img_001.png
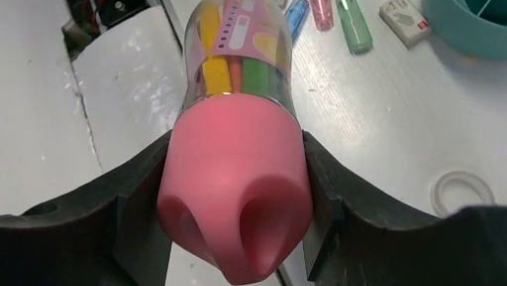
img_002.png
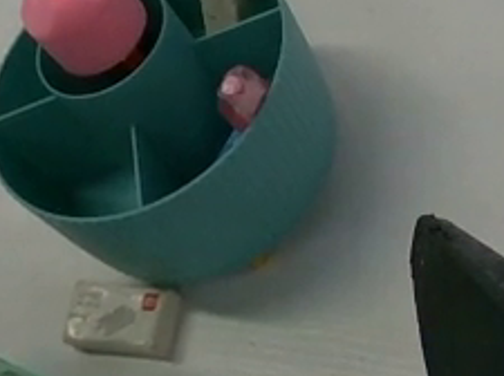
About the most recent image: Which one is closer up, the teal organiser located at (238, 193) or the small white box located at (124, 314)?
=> teal organiser
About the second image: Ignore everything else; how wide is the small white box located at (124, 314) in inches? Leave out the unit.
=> 1.3
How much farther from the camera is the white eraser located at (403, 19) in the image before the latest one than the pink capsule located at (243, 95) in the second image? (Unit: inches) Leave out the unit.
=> 3.4
